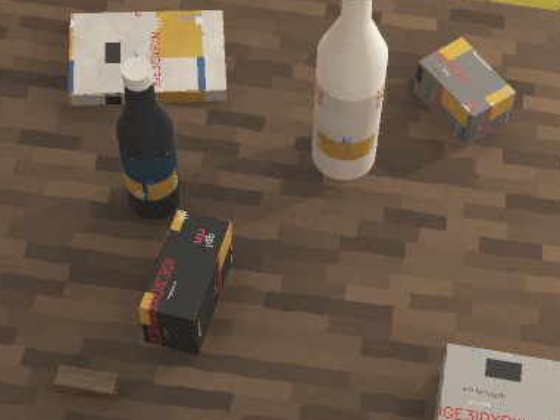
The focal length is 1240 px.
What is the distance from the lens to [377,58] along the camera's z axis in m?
1.304

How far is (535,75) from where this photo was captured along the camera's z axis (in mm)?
1554

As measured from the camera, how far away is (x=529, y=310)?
1.367 meters

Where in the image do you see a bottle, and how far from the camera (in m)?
[147, 146], 1.312 m

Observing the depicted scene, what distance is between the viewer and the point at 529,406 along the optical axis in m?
1.237

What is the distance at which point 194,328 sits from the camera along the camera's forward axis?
128.1 centimetres

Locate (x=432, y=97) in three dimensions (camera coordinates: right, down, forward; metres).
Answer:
(0.186, -0.137, 1.501)

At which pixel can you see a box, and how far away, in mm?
(187, 282), 1293 mm

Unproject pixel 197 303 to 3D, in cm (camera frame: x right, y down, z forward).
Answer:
(-8.4, 9.6, 128.0)

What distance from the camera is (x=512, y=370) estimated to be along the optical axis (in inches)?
49.57

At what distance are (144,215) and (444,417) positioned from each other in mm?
424

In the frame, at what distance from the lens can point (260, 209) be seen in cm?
143.8

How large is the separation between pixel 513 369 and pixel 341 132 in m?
0.330

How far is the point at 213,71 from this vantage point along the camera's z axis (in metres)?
1.524
